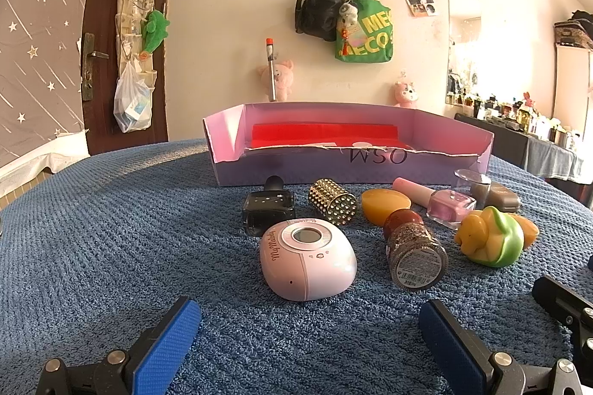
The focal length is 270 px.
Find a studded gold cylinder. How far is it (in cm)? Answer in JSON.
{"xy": [338, 204], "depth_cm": 18.0}
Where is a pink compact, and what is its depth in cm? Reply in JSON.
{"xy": [307, 256], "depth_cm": 11.6}
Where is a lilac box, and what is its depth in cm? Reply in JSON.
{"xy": [443, 145], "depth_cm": 36.0}
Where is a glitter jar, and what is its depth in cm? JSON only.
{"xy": [416, 258], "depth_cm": 12.2}
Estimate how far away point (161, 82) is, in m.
1.18
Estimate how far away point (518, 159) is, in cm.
98.3
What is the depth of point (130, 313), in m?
0.10
